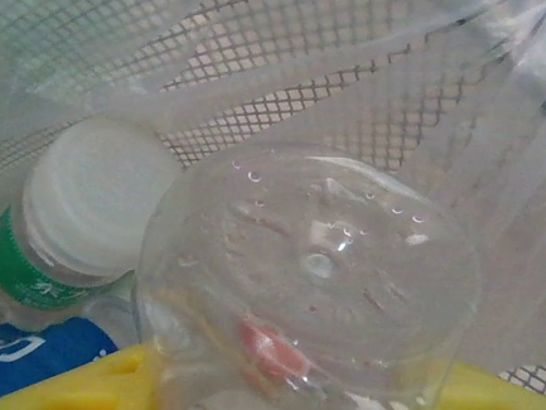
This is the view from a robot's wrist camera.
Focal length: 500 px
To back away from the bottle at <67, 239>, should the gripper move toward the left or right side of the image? Right.
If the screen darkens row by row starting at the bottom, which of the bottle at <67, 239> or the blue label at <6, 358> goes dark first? The blue label.
